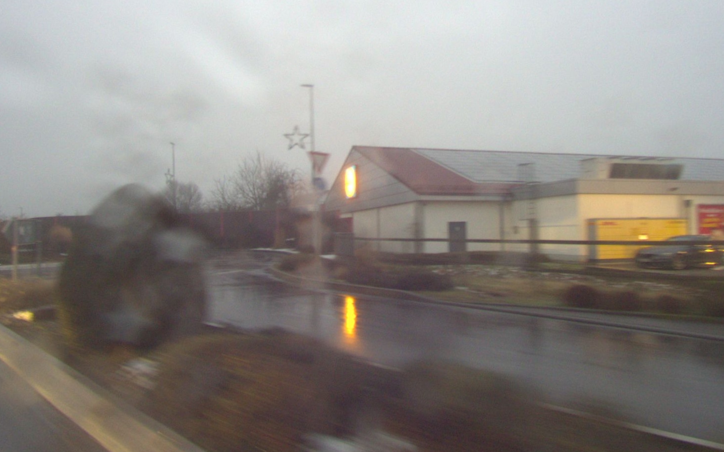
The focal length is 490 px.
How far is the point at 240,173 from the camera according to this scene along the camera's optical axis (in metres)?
68.3

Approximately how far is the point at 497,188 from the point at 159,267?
26447 millimetres

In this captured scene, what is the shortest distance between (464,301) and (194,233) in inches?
232

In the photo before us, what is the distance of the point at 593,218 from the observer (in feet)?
80.2

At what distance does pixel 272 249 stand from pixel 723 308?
86.2 feet

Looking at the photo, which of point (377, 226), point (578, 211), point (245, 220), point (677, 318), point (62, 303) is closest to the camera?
point (677, 318)

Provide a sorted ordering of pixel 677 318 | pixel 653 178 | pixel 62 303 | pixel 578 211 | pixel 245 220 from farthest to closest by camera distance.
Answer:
1. pixel 245 220
2. pixel 653 178
3. pixel 578 211
4. pixel 62 303
5. pixel 677 318

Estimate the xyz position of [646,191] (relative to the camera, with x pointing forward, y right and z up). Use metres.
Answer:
(25.34, 14.29, 1.70)

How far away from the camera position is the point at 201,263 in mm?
5787

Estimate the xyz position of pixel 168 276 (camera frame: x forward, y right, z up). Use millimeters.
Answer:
(5432, -2151, -542)

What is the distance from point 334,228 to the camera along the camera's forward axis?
2588 centimetres

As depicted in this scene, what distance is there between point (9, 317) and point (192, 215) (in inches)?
160

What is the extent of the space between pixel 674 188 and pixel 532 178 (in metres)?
6.94

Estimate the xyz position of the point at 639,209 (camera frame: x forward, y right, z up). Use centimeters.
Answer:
(2531, 1388, 81)

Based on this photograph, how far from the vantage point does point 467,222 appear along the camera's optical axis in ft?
94.2

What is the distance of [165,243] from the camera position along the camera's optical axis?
5.56m

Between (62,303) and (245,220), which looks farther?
(245,220)

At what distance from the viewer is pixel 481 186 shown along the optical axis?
29510 millimetres

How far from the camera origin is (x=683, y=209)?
2602 centimetres

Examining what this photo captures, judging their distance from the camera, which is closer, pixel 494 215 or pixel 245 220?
pixel 494 215

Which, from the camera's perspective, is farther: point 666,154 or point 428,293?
point 666,154

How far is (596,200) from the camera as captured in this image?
24506mm

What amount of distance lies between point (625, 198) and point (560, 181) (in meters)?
3.19
